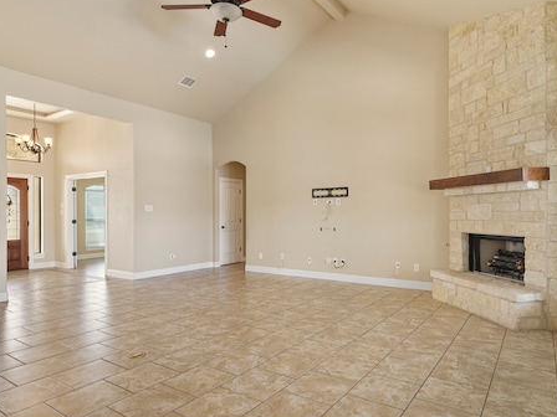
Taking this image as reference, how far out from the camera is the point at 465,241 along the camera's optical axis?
5.13 metres

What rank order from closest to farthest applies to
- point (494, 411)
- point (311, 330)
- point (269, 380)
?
point (494, 411), point (269, 380), point (311, 330)

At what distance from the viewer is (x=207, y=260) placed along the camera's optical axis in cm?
869

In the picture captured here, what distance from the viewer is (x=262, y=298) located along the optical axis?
558 cm

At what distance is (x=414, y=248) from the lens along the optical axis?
601cm

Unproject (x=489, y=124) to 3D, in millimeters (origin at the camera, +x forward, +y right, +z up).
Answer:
(4674, 2583, 1026)

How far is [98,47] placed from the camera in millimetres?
5698

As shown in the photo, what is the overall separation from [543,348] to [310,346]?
210 centimetres

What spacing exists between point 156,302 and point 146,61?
377 cm

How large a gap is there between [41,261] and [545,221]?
968cm

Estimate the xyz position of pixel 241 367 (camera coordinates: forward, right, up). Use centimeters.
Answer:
(308, -29, -128)

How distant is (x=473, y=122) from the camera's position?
4917mm

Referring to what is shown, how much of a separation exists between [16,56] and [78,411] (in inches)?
194

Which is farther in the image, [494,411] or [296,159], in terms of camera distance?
[296,159]

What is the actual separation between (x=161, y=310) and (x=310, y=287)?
246cm

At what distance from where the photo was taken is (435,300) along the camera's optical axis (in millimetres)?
5196

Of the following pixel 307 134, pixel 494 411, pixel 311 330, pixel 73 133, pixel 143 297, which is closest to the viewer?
pixel 494 411

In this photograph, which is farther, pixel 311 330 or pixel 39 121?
pixel 39 121

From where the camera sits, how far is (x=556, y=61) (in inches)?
156

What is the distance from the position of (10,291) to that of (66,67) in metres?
3.62

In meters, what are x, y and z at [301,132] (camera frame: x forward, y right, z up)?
(7.37, 0.45, 1.45)

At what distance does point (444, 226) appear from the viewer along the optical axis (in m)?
5.73

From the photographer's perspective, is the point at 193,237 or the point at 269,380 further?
the point at 193,237
